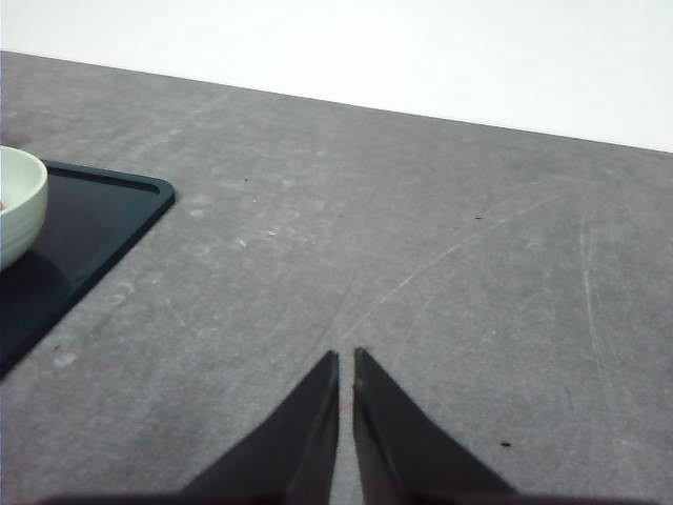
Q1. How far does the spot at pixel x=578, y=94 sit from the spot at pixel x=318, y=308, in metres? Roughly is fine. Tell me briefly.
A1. About 0.54 m, straight-line.

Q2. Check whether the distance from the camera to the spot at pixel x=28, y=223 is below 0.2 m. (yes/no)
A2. no

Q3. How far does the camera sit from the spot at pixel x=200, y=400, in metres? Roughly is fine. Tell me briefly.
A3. About 0.25 m from the camera.

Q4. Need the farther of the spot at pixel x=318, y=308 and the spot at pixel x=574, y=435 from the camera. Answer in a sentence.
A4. That's the spot at pixel x=318, y=308.

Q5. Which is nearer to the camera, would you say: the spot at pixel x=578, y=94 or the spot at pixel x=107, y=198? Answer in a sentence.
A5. The spot at pixel x=107, y=198 is nearer.

